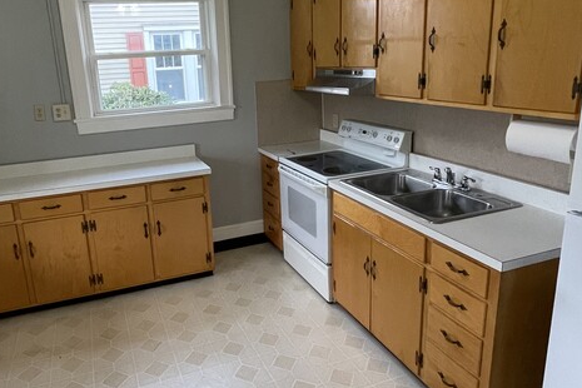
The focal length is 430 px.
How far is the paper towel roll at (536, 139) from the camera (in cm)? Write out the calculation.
Edges: (505, 135), (575, 146)
Physical size ≈ 28.4 cm
Size in the image = sqrt((575 - 505)^2 + (146 - 135)^2) = 71 px
Distance = focal length * physical size / size in the image = 430 * 28.4 / 71 = 172.0 cm
